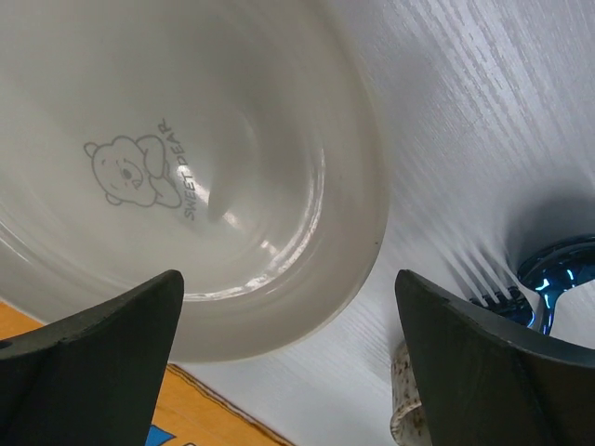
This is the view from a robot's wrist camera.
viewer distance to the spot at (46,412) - 67 mm
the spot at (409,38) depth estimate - 116 mm
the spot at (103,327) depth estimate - 86 mm
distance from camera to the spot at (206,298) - 199 mm
